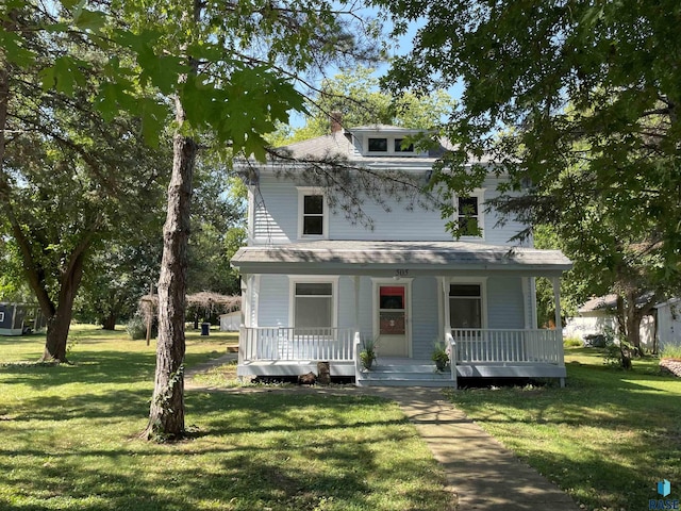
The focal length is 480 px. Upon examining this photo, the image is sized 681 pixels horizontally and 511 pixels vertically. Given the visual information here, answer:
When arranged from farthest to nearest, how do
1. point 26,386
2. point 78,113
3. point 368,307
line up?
1. point 368,307
2. point 26,386
3. point 78,113

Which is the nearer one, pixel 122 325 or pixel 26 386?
pixel 26 386

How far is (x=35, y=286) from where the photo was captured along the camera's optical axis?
1645 cm

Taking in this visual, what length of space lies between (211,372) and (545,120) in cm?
1213

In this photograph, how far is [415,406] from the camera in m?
9.38

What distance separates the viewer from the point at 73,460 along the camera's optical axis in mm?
5750

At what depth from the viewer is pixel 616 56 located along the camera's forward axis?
3900 mm

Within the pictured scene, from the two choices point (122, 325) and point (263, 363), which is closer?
point (263, 363)

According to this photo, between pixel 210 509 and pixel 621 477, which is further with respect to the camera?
pixel 621 477

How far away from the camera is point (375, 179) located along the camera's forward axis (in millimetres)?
9852

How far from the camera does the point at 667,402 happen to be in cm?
1000

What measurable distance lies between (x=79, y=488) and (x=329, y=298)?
9.89m

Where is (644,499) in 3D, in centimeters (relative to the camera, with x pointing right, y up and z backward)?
(299, -240, -468)

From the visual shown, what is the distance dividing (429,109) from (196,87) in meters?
28.3

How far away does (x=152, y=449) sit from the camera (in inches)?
245

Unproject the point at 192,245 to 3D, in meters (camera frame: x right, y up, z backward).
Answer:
(-10.03, 0.68, -32.16)

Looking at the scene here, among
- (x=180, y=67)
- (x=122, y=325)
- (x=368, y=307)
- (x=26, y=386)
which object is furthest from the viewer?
(x=122, y=325)

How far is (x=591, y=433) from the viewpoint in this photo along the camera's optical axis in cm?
730

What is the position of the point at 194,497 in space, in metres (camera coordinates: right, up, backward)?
(-1.43, -2.36, -4.65)

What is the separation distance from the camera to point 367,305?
1448cm

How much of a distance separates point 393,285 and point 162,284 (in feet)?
28.5

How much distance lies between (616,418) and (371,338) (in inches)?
273

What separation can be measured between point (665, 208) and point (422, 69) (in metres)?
3.07
